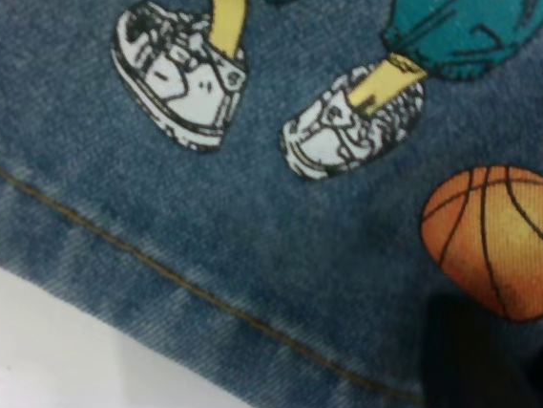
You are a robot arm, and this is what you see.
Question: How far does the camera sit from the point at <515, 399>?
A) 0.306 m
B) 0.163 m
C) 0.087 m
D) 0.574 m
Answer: C) 0.087 m

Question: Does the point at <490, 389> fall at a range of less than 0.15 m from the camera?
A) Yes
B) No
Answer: A) Yes

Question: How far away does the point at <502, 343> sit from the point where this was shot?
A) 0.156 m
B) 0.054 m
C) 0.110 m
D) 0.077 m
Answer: C) 0.110 m

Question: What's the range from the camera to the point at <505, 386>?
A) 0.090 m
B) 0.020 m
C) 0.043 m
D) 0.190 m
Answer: A) 0.090 m

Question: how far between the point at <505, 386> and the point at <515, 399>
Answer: 0.004 m

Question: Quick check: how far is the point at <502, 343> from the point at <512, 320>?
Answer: 0.005 m

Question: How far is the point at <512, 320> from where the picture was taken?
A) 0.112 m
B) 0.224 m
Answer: A) 0.112 m

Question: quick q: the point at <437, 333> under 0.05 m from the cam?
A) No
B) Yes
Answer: A) No

